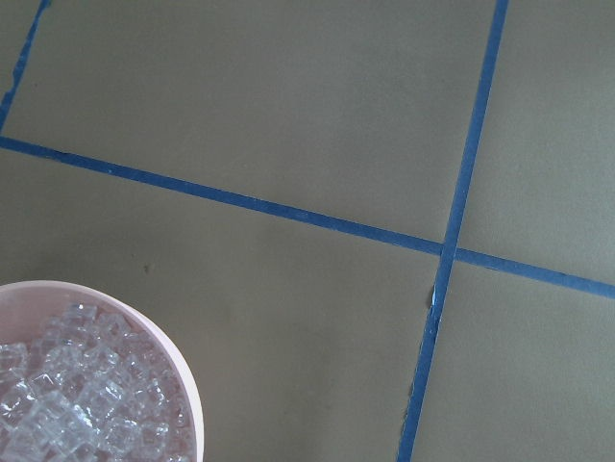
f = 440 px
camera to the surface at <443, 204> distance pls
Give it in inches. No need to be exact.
About 14 inches.
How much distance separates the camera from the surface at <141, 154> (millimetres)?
About 380 millimetres.
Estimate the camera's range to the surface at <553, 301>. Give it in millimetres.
About 344 millimetres.
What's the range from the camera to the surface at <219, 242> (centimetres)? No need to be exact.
About 36 centimetres.
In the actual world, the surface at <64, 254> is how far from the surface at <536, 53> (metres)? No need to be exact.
About 0.43 metres.
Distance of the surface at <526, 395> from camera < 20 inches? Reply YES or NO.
YES.
